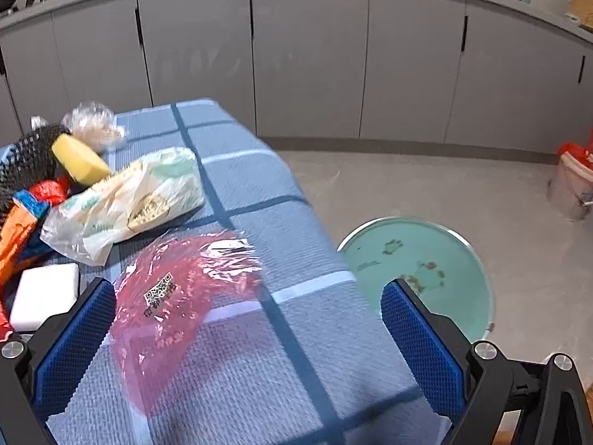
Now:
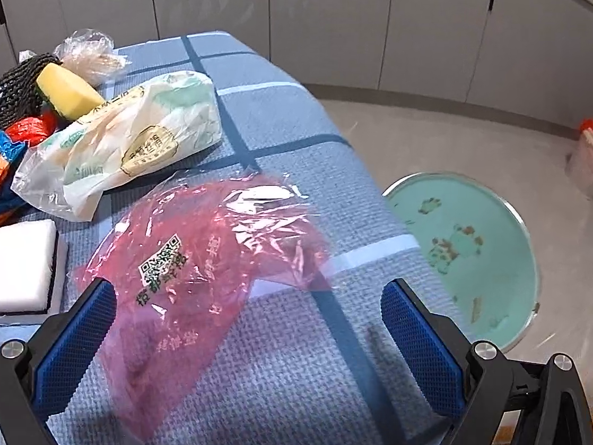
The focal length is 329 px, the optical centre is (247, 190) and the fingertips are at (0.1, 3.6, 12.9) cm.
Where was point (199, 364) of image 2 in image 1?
[185, 362]
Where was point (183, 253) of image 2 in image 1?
[174, 285]
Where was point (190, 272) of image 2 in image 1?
[178, 299]
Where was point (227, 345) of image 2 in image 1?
[206, 350]
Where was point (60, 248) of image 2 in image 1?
[81, 285]
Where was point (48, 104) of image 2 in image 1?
[62, 169]
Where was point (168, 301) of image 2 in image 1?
[164, 317]
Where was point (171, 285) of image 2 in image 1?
[166, 307]
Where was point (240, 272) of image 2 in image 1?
[213, 299]
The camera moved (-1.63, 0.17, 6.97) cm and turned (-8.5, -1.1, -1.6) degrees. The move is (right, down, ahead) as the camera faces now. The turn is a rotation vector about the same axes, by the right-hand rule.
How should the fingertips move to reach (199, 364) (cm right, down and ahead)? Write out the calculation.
In image 1: (185, 362)
Lens distortion: too large to triangulate
Depth ≈ 13.4 cm
Right of the camera ≈ -2.2 cm
Down from the camera ≈ 7.9 cm
From the fingertips = (right, down, depth) - fingertips = (-2.2, 7.9, 13.4) - (0.1, 3.6, 12.9) = (-2.3, 4.3, 0.5) cm
Would closing now pinch that exact spot? no
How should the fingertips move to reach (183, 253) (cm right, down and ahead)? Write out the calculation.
In image 1: (174, 285)
Lens distortion: too large to triangulate
Depth ≈ 14.9 cm
Right of the camera = (x - centre x) × depth / focal length = (183 - 247) × 14.9 / 329 = -2.9 cm
Down from the camera = (y - centre y) × depth / focal length = (253 - 190) × 14.9 / 329 = 2.9 cm
From the fingertips = (right, down, depth) - fingertips = (-2.9, 2.9, 14.9) - (0.1, 3.6, 12.9) = (-3.0, -0.7, 2.0) cm
Would closing now pinch that exact spot? no
